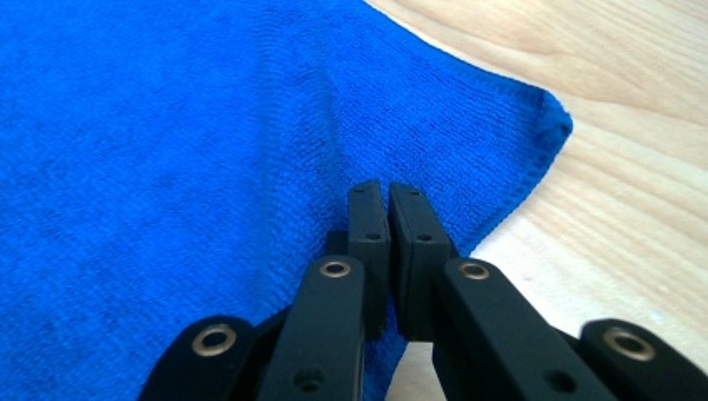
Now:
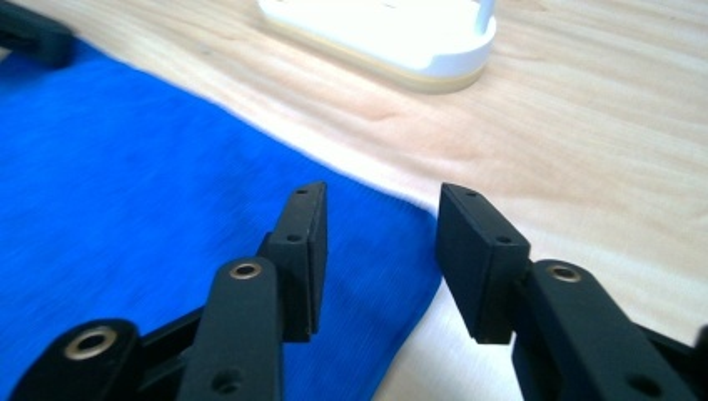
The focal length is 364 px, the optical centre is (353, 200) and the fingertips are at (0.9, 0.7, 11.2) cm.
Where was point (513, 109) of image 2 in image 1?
[601, 6]
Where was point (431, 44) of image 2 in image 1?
out of view
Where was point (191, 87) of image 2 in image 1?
out of view
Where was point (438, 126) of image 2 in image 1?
[513, 14]
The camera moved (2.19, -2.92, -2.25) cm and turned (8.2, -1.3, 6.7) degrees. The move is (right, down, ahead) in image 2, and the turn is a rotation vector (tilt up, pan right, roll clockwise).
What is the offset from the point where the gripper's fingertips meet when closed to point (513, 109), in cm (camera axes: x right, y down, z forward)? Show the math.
Same point in image 1: (601, 6)
Lens distortion: small
With the camera's turn undone = (601, 6) rotated by (-8.2, 1.3, -6.7) degrees = (576, 40)
Parallax in y = 40 - 109 = -69 px
Pixels from centre = 40 - 200 = -160 px
Depth = (focal length * move down - pixels from centre * move ahead) / parallax = (364 * (-2.92) - (-160) * (-2.25)) / (-69) = (-1062.88 - 360) / (-69) = -1422.88 / (-69) = 20.6 cm
Right of the camera = (x - centre x) * depth / focal length = (513 - 353) * 20.6 / 364 = 9.1 cm
Down from the camera = (y - centre y) * depth / focal length = (109 - 200) * 20.6 / 364 = -5.2 cm
From the fingertips = (right, down, depth) - fingertips = (9.1, -5.2, 20.6) - (0.9, 0.7, 11.2) = (8.2, -5.9, 9.4) cm
Would closing now pinch that exact spot? no
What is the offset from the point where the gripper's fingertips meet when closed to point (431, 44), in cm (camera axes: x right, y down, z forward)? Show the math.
Same point in image 1: out of view, so can't triangulate
Estimated depth: about 19.6 cm
Right of the camera = (x - centre x) * depth / focal length = (431 - 353) * 19.6 / 364 = 4.2 cm
Down from the camera = (y - centre y) * depth / focal length = (44 - 200) * 19.6 / 364 = -8.4 cm
From the fingertips = (right, down, depth) - fingertips = (4.2, -8.4, 19.6) - (0.9, 0.7, 11.2) = (3.3, -9.1, 8.4) cm
Would closing now pinch that exact spot? no
